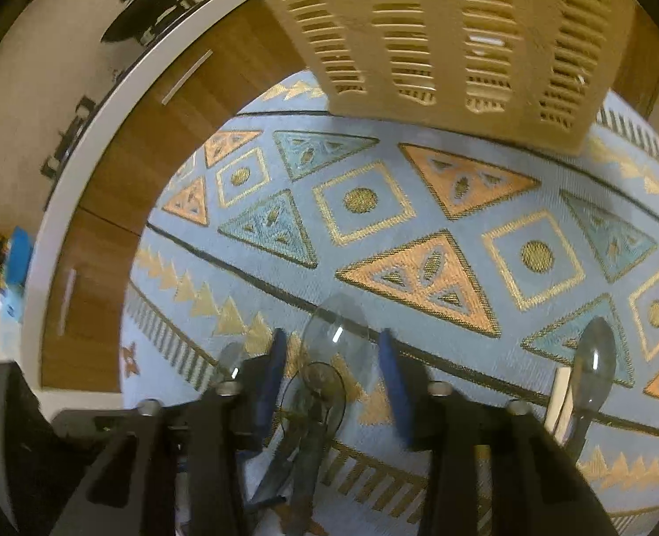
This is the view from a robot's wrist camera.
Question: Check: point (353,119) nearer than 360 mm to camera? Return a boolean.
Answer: True

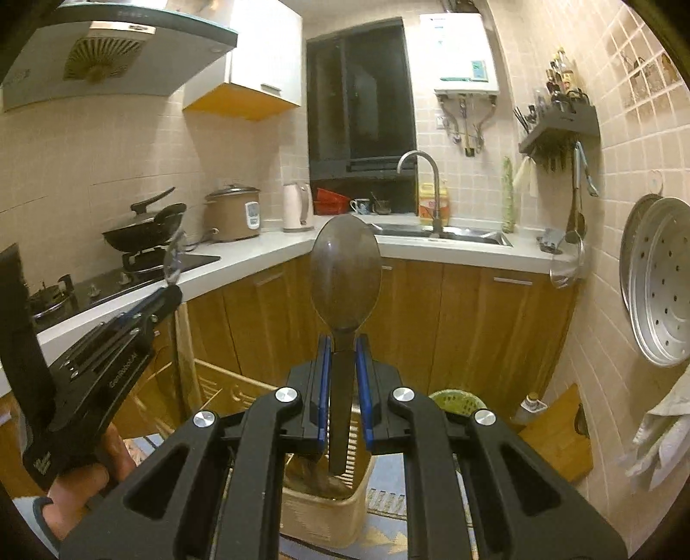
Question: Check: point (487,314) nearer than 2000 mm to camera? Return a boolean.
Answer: True

